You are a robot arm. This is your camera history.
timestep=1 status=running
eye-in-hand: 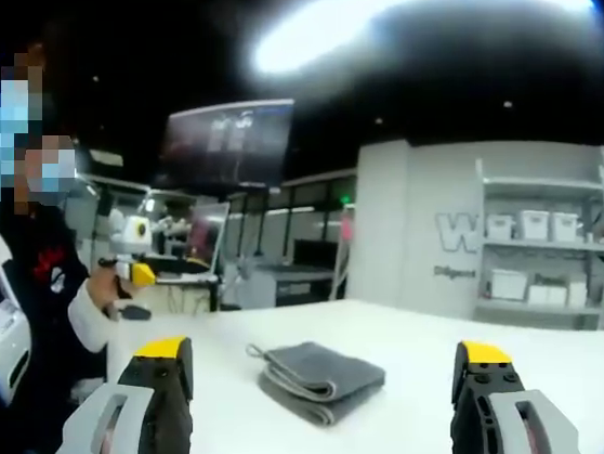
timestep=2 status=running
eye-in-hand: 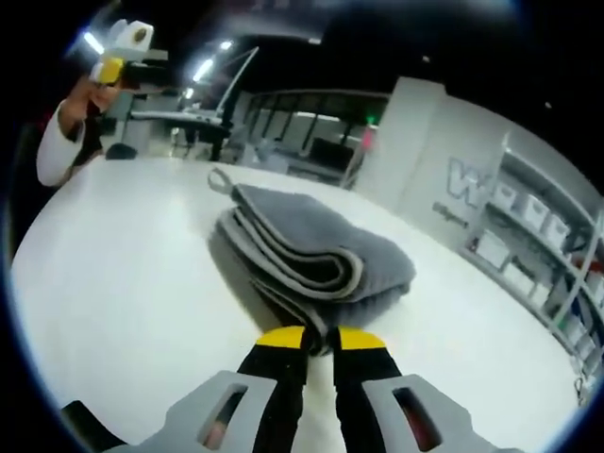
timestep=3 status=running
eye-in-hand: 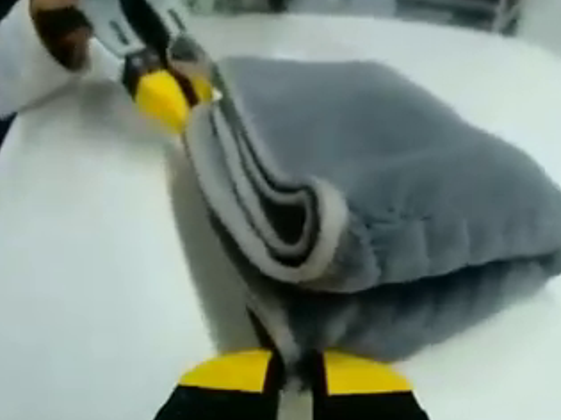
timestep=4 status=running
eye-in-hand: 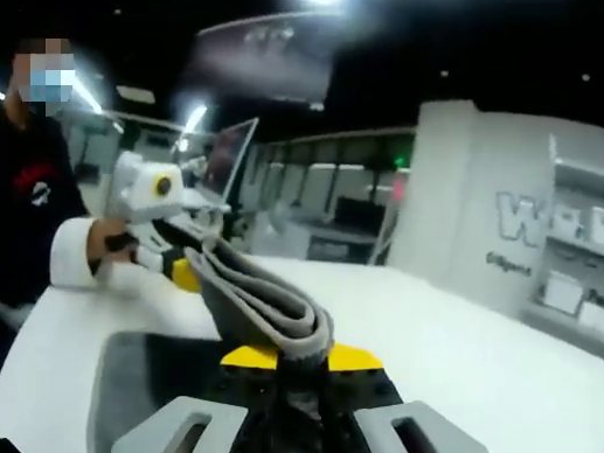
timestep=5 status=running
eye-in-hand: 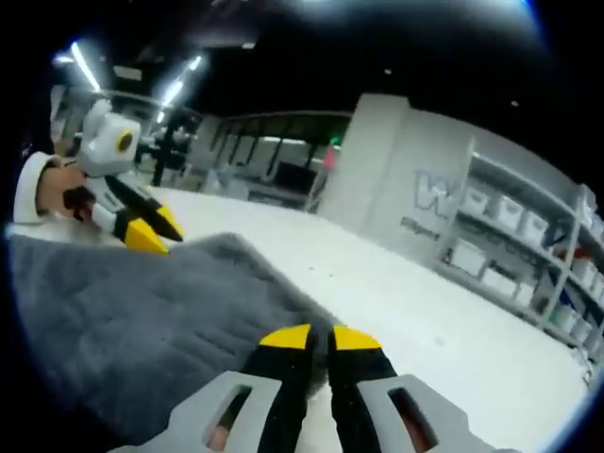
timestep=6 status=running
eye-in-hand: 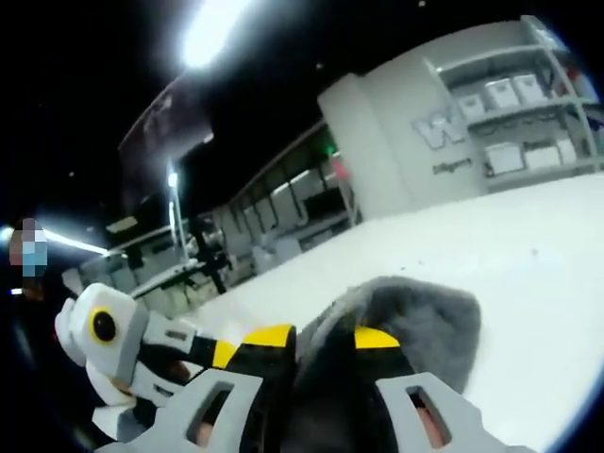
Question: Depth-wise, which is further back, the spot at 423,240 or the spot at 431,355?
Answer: spot at 423,240

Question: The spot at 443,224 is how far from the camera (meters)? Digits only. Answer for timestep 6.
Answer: 0.47

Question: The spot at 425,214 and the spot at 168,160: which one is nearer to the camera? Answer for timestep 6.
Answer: spot at 168,160

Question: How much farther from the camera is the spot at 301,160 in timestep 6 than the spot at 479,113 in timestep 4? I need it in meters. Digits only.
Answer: 1.96

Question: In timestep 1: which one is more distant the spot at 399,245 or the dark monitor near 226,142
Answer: spot at 399,245

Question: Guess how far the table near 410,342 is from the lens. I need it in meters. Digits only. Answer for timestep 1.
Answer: 0.58

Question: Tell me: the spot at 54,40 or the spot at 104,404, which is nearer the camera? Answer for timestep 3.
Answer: spot at 104,404

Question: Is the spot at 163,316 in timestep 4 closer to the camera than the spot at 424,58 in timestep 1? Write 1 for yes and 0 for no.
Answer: 1

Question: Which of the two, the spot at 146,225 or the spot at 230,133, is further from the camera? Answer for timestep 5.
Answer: spot at 230,133

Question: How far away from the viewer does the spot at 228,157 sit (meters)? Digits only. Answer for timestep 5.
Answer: 4.93

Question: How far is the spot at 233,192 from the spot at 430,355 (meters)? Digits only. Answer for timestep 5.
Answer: 2.24

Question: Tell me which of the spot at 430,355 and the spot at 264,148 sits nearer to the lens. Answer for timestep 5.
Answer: spot at 430,355

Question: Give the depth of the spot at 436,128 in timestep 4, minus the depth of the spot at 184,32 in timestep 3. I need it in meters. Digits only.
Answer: 2.25

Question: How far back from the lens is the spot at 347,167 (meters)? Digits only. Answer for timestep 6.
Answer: 2.78

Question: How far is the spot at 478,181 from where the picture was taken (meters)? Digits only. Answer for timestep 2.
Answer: 1.79

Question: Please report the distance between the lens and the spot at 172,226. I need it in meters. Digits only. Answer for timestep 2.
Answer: 0.19

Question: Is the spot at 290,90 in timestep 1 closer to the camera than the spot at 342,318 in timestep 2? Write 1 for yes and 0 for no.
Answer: 0

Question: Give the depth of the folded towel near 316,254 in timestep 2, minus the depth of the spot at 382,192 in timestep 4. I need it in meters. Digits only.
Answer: -3.68

